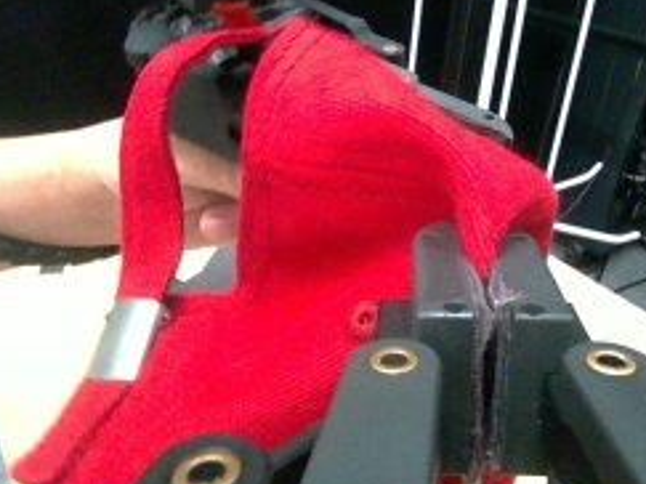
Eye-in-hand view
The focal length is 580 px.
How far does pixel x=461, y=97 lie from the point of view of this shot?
Around 65.3in

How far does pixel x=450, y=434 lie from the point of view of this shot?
Around 3.2in

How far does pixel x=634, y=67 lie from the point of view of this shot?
Around 59.1in

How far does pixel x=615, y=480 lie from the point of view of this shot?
Around 2.2in

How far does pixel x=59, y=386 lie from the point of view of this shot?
Around 19.4in

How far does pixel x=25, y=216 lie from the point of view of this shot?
Around 12.2in

